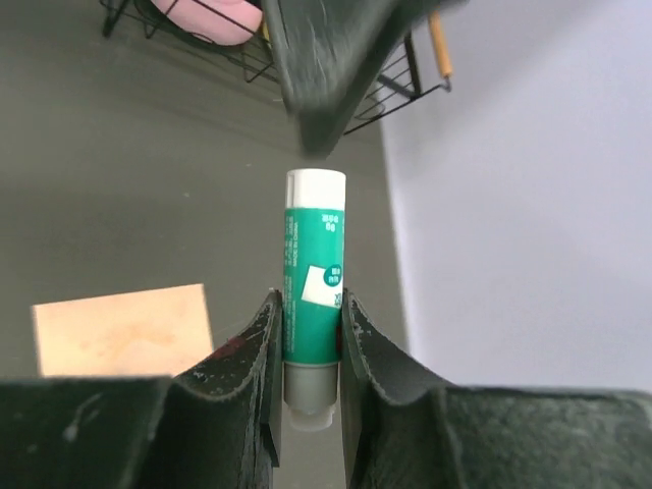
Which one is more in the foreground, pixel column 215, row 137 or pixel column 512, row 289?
pixel column 215, row 137
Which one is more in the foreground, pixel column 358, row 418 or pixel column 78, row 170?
pixel column 358, row 418
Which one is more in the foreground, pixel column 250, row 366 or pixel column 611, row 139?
pixel column 250, row 366
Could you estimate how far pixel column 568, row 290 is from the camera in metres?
0.581 m
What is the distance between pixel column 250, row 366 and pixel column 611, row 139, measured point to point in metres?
0.655 m
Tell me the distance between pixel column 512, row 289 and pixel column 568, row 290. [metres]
0.080 m
